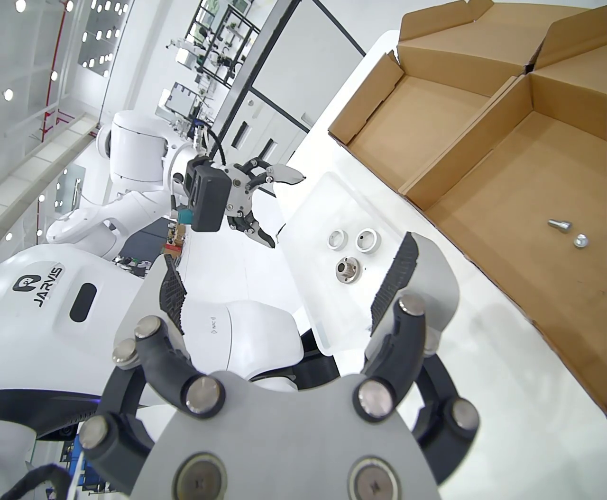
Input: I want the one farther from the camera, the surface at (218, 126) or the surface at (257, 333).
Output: the surface at (218, 126)
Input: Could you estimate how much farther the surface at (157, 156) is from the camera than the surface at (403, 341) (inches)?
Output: 9.9 inches
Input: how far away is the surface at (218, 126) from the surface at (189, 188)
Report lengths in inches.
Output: 33.2 inches
